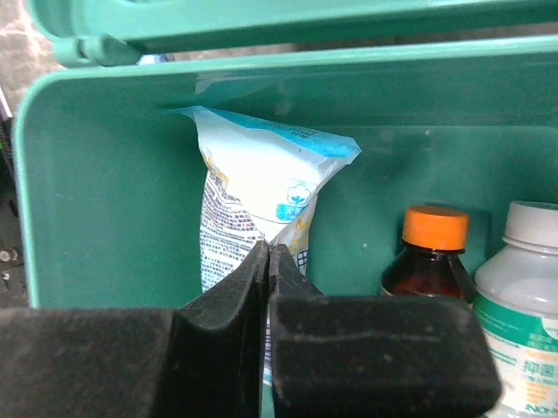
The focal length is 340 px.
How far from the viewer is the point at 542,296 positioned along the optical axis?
141 mm

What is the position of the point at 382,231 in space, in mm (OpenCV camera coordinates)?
(56, 14, 200)

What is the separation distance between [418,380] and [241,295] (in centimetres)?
6.2

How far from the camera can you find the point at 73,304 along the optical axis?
0.14 metres

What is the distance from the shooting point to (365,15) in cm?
8.0

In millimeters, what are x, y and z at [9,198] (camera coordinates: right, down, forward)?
(-237, -6, 291)

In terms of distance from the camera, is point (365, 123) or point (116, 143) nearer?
point (116, 143)

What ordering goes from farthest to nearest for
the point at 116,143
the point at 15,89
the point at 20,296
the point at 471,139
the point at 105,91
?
1. the point at 20,296
2. the point at 15,89
3. the point at 471,139
4. the point at 116,143
5. the point at 105,91

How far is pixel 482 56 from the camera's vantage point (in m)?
0.07

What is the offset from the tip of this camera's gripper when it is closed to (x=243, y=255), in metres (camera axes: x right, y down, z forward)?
(-0.015, 0.005, 0.003)

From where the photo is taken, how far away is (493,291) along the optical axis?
0.15 m

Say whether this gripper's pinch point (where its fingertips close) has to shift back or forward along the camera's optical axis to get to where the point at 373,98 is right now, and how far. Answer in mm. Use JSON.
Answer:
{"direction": "back", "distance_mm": 29}

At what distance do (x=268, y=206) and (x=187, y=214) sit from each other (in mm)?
85

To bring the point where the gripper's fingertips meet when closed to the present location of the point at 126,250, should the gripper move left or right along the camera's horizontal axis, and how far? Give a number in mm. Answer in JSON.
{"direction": "left", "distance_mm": 71}

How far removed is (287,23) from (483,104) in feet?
0.27

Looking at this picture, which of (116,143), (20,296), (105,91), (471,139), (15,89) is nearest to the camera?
(105,91)

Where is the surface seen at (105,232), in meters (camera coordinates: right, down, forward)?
(-0.078, 0.011, 0.148)

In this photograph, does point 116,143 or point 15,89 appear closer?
point 116,143

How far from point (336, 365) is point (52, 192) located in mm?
133

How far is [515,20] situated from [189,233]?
0.18m

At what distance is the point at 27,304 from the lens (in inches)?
12.06

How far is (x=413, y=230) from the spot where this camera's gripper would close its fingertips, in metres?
0.07

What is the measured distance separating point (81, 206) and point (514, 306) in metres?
0.19

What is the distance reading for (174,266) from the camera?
19.4 cm

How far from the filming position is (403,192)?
0.633 feet

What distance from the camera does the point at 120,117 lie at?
14.3 cm

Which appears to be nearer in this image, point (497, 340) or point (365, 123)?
point (497, 340)
